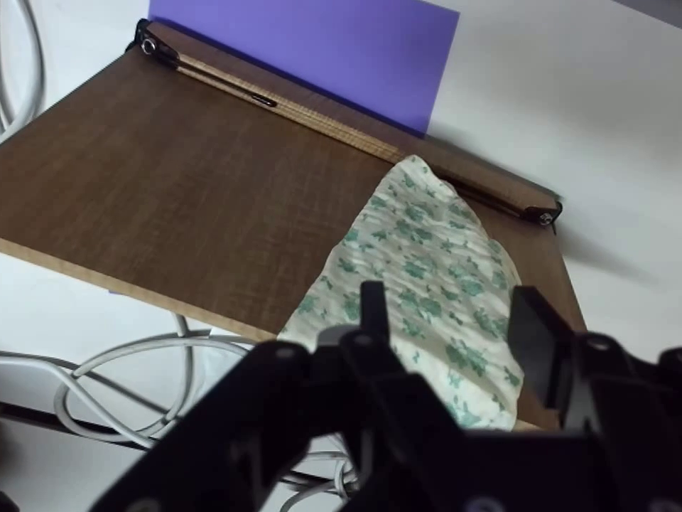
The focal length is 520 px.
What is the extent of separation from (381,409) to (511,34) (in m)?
0.46

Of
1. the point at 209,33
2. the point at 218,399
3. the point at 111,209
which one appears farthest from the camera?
the point at 209,33

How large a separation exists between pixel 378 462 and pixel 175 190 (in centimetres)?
26.0

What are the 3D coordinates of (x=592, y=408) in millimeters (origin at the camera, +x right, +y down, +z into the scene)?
(47, 28, 95)

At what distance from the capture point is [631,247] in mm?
534

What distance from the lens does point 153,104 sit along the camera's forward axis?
15.06 inches

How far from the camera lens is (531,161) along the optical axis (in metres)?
0.50

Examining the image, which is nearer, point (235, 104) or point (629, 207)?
point (235, 104)

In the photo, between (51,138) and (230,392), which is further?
(51,138)

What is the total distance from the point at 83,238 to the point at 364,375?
8.40 inches

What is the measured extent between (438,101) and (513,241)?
0.15m

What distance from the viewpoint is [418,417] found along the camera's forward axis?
0.09 metres

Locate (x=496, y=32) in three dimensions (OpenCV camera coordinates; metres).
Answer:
(0.140, -0.201, 0.465)

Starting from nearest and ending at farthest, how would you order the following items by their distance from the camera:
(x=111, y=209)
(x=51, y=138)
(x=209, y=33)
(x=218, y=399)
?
(x=218, y=399), (x=111, y=209), (x=51, y=138), (x=209, y=33)

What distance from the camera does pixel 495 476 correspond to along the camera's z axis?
7.6cm

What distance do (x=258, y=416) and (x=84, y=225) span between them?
0.22 m

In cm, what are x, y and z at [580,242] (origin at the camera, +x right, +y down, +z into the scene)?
(24.3, -1.4, 52.2)

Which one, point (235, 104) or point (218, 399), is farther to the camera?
point (235, 104)

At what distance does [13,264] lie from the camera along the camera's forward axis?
0.52 meters

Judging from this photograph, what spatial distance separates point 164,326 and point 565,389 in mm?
481

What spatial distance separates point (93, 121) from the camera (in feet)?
1.12

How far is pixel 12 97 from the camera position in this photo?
1.555ft

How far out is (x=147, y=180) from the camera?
32.0 centimetres
